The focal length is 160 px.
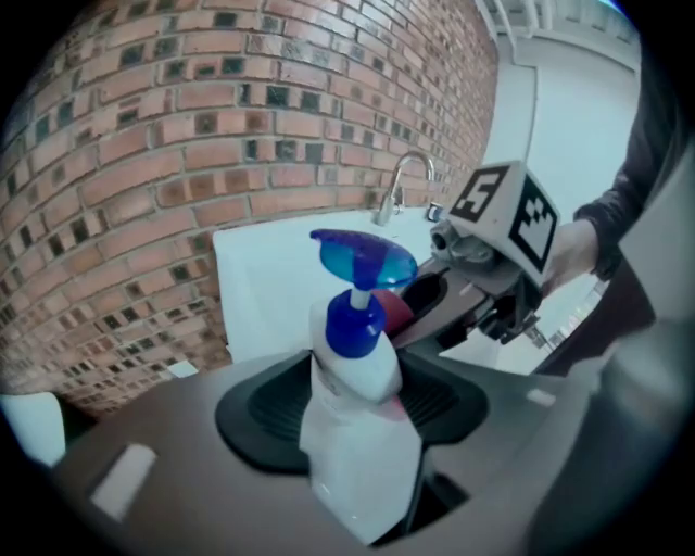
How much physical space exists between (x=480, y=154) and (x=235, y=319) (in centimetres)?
183.6

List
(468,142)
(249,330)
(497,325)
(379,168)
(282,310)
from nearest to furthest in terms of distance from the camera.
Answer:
(497,325), (249,330), (282,310), (379,168), (468,142)

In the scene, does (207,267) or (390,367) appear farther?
(207,267)

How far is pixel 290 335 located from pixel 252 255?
0.20 m

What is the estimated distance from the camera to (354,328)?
0.232ft

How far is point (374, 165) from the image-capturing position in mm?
479

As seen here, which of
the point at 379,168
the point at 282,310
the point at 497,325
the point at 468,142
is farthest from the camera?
the point at 468,142

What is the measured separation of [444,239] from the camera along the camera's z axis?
134mm

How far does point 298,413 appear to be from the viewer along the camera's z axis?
0.07 meters

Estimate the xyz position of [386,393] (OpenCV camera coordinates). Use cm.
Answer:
(1.9, 6.0, 7.1)

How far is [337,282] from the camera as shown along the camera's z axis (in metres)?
0.32

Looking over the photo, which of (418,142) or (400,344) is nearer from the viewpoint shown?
(400,344)

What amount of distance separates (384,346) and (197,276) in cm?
47.0

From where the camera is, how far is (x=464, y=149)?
76.9cm

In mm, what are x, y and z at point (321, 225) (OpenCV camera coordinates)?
(-77, -142, 448)

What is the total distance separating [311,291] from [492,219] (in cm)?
27.0

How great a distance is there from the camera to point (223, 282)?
237 millimetres

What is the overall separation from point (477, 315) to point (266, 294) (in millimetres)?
280

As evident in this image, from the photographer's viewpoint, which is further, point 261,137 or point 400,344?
point 261,137

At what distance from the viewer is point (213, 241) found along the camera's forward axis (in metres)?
0.29

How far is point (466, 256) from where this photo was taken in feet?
0.38

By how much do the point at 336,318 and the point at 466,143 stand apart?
1.34m

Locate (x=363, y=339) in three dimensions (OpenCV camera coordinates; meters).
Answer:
(0.006, 0.029, 0.071)
